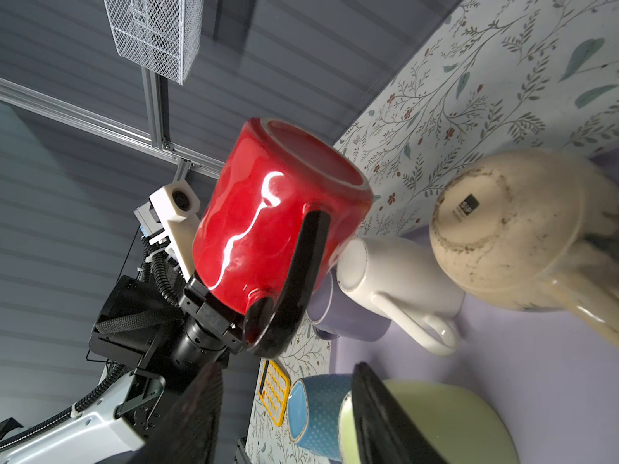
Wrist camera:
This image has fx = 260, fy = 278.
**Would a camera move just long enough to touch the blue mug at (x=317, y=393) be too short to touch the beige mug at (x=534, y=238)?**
no

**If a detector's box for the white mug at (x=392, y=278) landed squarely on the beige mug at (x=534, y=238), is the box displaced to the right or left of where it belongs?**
right

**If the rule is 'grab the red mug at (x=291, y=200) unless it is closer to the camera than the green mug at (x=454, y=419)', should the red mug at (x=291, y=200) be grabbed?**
no

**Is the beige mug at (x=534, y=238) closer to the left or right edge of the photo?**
right

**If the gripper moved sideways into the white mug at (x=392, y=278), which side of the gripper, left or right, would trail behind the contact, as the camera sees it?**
left

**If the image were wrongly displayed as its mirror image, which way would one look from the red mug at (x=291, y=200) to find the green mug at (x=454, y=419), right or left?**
left

